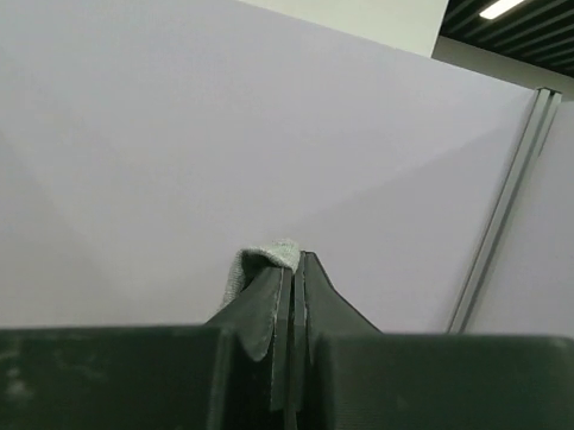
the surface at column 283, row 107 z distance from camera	75.1 centimetres
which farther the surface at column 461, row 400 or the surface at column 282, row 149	the surface at column 282, row 149
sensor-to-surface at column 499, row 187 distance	75.1 centimetres
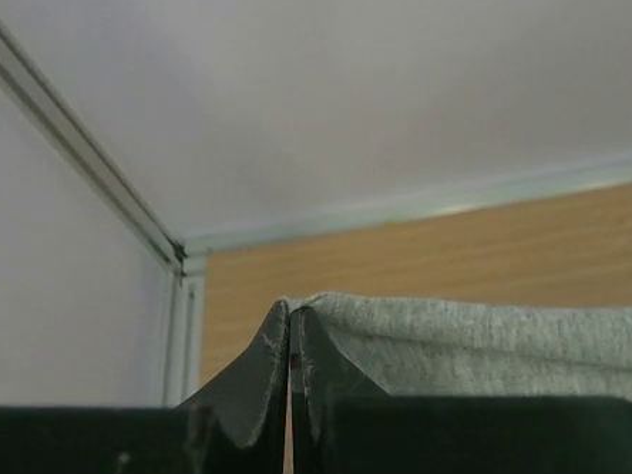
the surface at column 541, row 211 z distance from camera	66.9 centimetres
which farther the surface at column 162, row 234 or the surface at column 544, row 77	the surface at column 162, row 234
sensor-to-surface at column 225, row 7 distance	48.4 centimetres
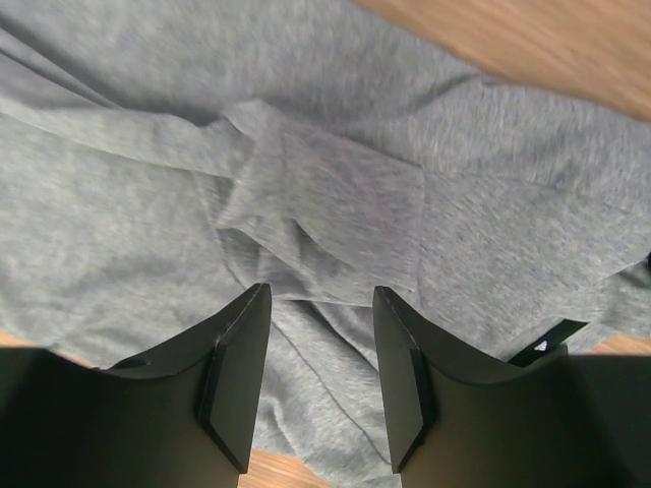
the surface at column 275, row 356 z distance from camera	22.2 centimetres
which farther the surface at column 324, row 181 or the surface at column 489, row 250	the surface at column 489, row 250
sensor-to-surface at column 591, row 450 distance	3.2 centimetres
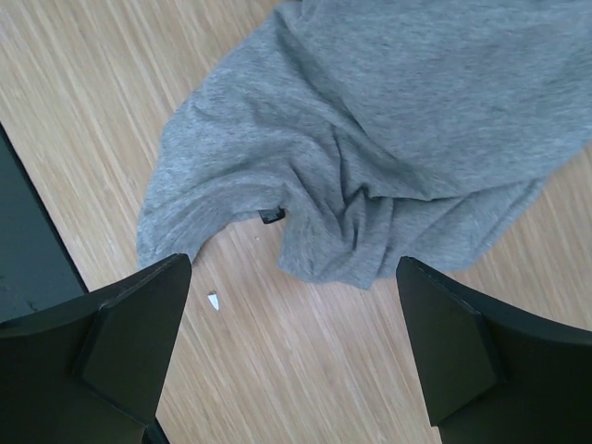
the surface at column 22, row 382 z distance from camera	6.1 centimetres
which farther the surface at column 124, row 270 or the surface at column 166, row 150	the surface at column 124, row 270
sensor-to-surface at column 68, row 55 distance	26.1 centimetres
